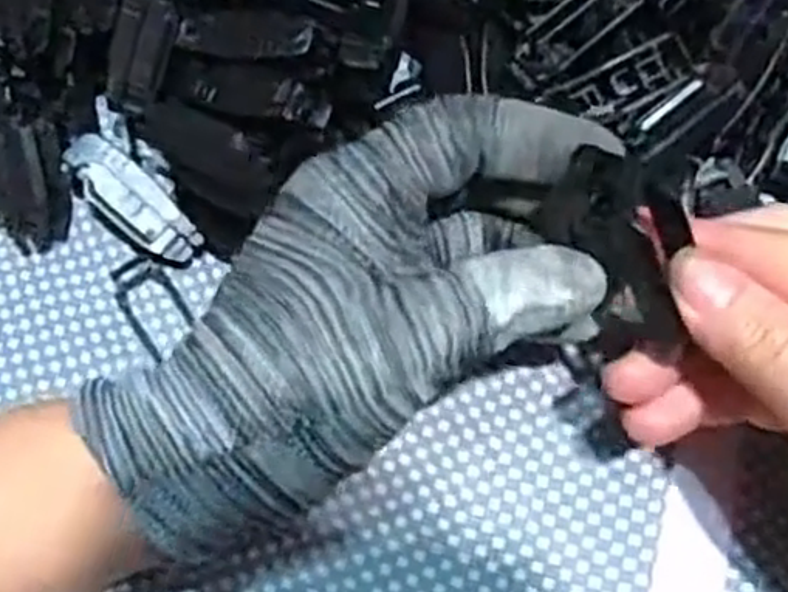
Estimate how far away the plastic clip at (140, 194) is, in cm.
31.4
